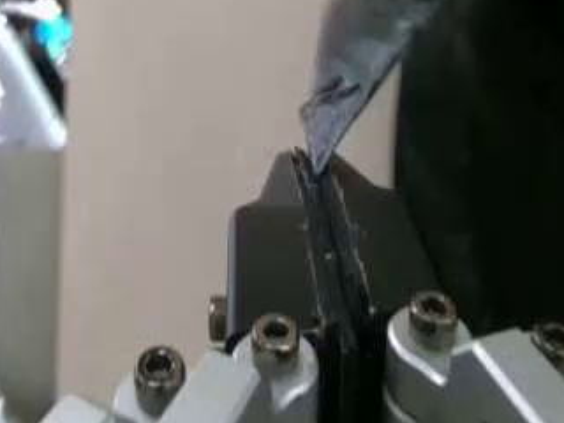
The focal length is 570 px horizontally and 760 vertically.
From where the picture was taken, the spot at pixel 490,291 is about 0.344 m away.
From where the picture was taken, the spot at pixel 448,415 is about 0.086 m away.
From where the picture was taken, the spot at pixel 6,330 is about 0.984 m away.
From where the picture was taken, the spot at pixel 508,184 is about 0.332 m away.
